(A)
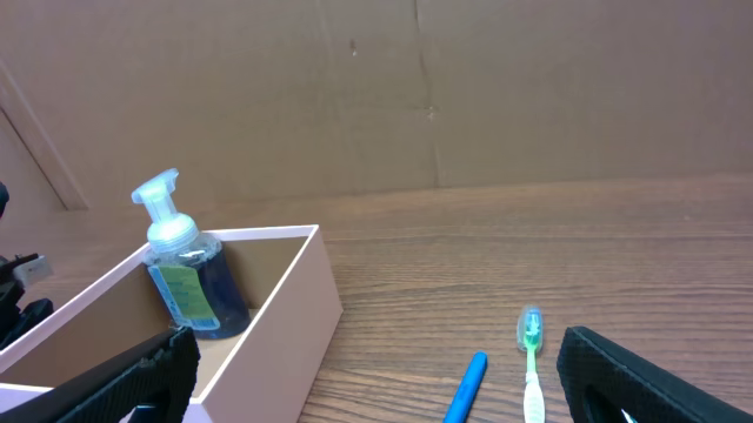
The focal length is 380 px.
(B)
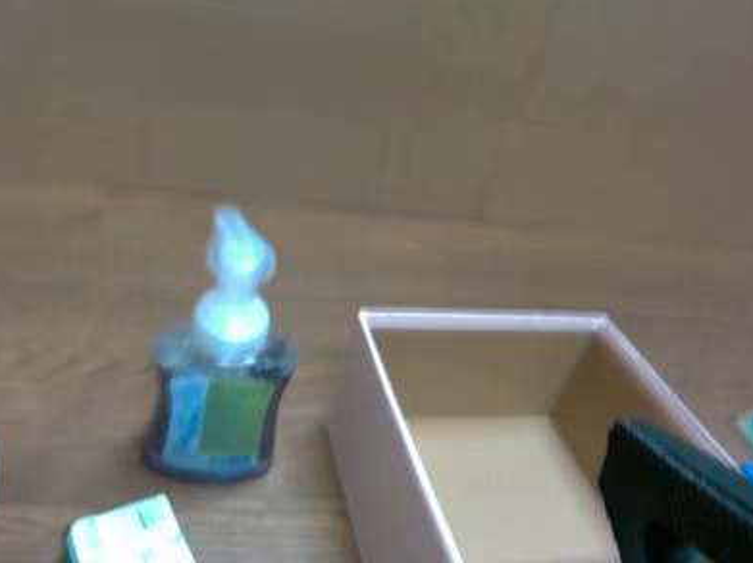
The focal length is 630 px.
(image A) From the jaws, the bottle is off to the left as seen in the photo.
